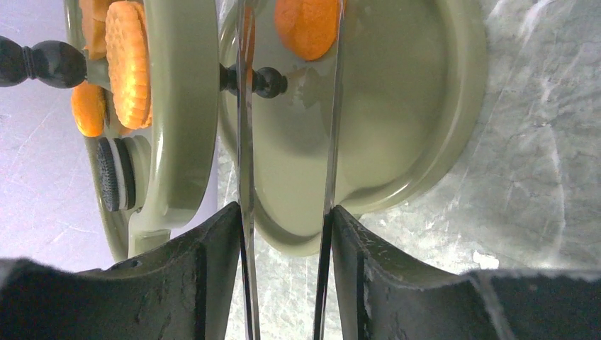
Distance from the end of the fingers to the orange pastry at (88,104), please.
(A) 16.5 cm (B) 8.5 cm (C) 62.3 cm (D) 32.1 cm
(A)
